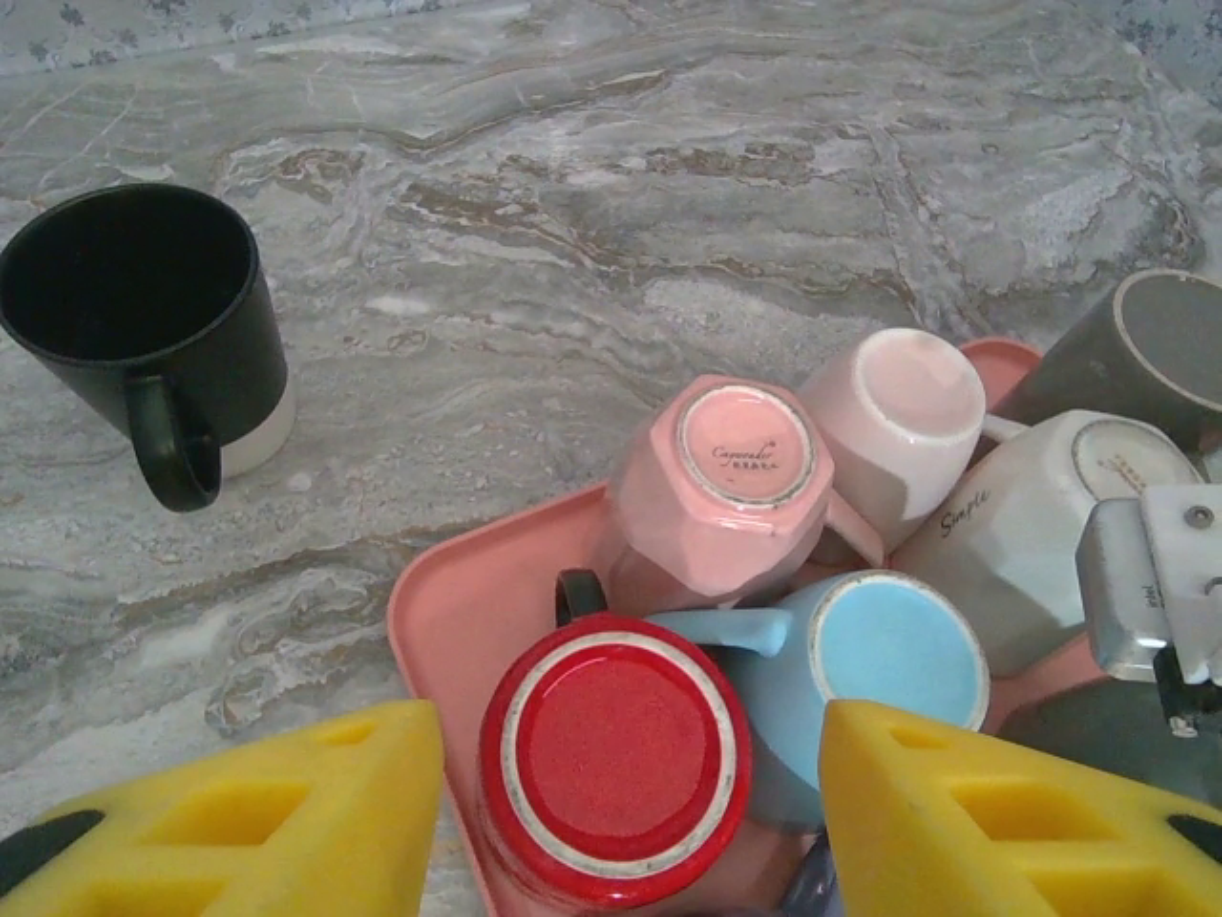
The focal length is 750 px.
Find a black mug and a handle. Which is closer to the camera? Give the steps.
Black mug: at (134, 287), depth ≈ 30.7 cm
Handle: at (176, 444), depth ≈ 25.7 cm
Comparison: 25.7 < 30.7
Closer to the camera: handle
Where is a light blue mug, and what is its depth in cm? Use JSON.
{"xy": [871, 635], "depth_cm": 22.8}
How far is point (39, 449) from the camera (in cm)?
33.9
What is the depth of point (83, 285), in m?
0.291
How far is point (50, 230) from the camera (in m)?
0.278
